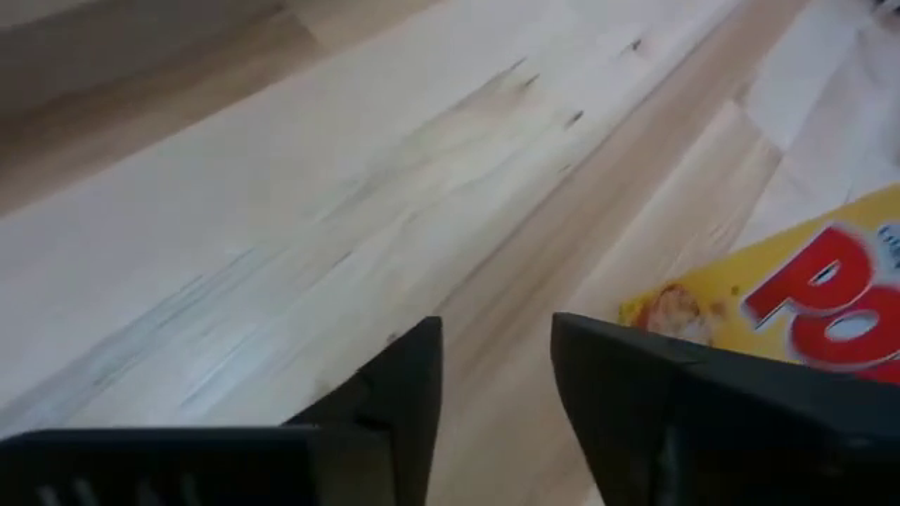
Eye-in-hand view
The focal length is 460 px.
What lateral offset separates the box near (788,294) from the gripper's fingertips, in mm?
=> 82 millimetres to the right
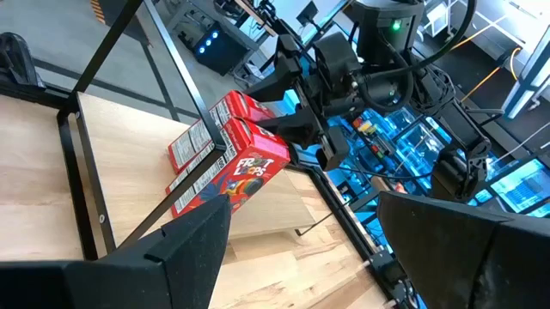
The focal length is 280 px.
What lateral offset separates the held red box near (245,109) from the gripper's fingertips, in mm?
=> 44 millimetres to the left
